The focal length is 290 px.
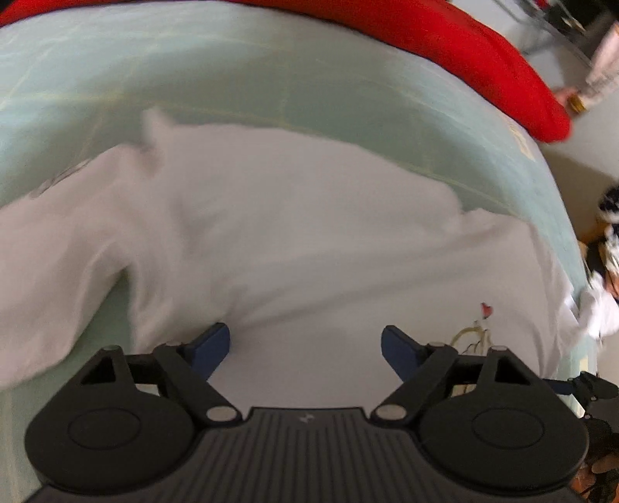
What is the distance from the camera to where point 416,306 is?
184 millimetres

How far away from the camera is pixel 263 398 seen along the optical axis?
0.436 ft

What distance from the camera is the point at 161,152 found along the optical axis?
0.415ft

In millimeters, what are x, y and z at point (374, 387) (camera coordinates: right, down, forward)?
(39, 76, 157)

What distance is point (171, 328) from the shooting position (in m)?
0.125

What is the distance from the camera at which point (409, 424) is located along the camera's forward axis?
0.189 feet

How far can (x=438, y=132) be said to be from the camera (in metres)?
0.301

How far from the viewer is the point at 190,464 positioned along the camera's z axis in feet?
0.134

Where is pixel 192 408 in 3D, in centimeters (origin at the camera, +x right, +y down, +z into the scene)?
(-2.9, 3.7, 6.1)

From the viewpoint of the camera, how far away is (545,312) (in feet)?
0.827

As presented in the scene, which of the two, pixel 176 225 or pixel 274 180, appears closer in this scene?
pixel 176 225

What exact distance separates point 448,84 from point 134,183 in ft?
1.679

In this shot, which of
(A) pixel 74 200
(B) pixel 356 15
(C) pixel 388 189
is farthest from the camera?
(B) pixel 356 15

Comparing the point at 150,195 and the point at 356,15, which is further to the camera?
the point at 356,15

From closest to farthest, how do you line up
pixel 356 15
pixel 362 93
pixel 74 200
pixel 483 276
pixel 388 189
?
pixel 74 200, pixel 388 189, pixel 483 276, pixel 362 93, pixel 356 15

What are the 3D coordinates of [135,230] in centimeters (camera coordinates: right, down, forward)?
(-8.0, -1.4, 11.6)

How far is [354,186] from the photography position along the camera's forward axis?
178 mm

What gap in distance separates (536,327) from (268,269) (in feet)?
0.972

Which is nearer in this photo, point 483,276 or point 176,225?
point 176,225

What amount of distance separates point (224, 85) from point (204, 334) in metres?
0.206

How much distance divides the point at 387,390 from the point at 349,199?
0.121 m

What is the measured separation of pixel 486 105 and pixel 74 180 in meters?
0.658

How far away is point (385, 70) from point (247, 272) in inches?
13.56
